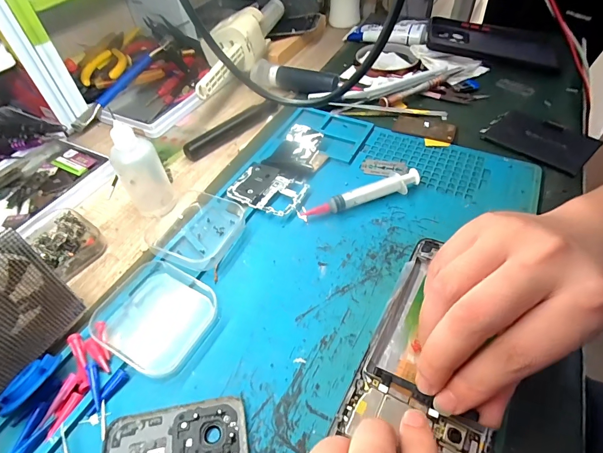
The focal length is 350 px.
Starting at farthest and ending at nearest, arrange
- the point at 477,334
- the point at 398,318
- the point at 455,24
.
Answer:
the point at 455,24
the point at 398,318
the point at 477,334

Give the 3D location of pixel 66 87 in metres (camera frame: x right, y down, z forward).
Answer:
(-0.249, -0.146, 0.372)

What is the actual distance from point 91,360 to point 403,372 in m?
0.186

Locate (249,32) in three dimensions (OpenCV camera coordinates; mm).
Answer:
(-61, -225, 408)

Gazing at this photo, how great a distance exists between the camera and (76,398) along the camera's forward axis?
7.92 inches

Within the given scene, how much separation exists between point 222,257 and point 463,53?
385 mm

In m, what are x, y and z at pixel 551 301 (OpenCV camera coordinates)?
(0.111, 0.033, 0.155)

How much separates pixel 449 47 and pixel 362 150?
0.206 metres

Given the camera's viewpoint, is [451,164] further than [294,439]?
Yes

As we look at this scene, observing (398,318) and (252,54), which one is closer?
(398,318)

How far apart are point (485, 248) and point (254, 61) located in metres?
0.362

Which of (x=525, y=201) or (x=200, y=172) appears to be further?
(x=200, y=172)

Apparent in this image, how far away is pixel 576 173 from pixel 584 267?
0.648ft

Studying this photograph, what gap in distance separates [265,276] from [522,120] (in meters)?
0.303

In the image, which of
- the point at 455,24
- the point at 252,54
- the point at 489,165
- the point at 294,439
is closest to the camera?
the point at 294,439

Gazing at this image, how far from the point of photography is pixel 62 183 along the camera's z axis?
0.335 meters

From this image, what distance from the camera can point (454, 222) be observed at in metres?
0.279

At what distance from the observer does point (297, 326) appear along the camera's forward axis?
0.230 metres

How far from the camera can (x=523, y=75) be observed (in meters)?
0.416

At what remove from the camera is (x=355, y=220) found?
0.288 metres

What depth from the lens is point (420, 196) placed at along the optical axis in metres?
0.300

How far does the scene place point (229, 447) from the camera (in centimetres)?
18.3

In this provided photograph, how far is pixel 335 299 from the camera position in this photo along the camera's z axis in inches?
9.51
